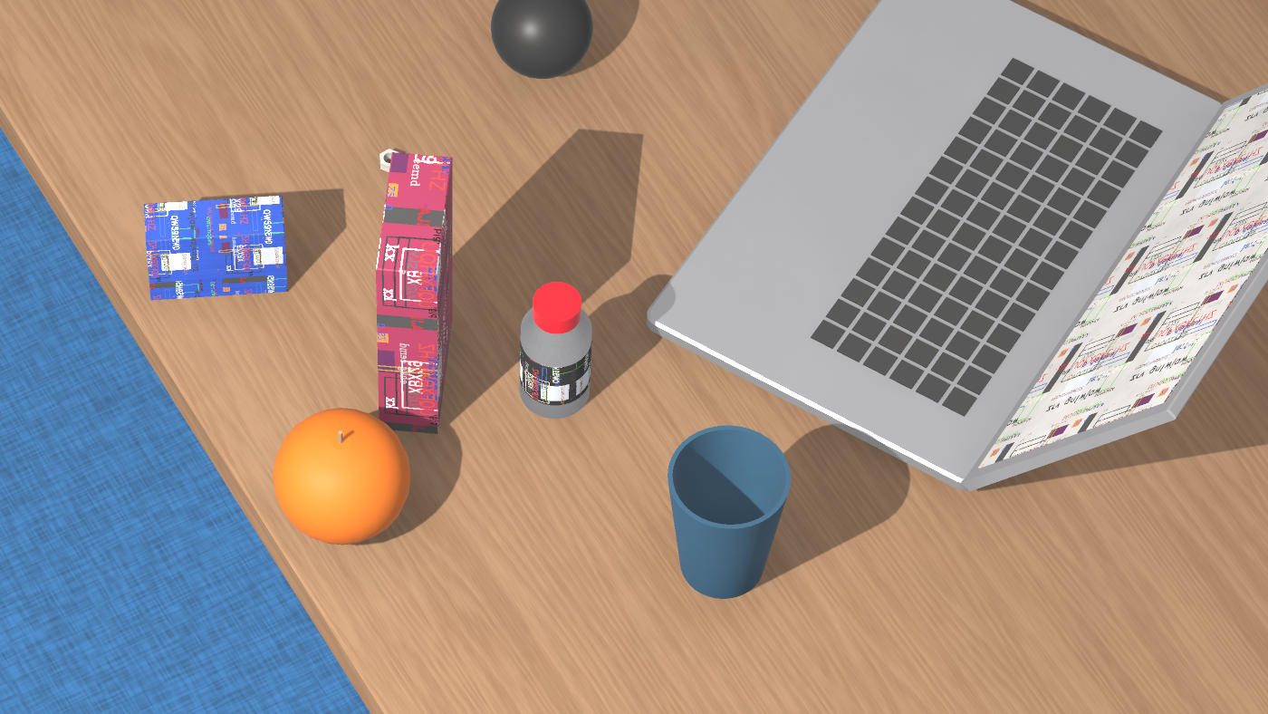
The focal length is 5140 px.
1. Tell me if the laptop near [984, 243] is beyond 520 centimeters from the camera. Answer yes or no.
no
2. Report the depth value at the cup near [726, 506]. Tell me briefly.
Roughly 315 centimeters.
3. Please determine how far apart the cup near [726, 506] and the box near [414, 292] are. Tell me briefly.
About 24 centimeters, straight-line.
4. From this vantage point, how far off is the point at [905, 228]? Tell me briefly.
I'd say 328 centimeters.
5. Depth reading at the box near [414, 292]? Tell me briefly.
Estimated at 308 centimeters.
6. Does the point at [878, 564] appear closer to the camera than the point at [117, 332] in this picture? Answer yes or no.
yes
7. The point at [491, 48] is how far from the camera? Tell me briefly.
I'd say 337 centimeters.
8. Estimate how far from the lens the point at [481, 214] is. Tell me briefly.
Approximately 330 centimeters.
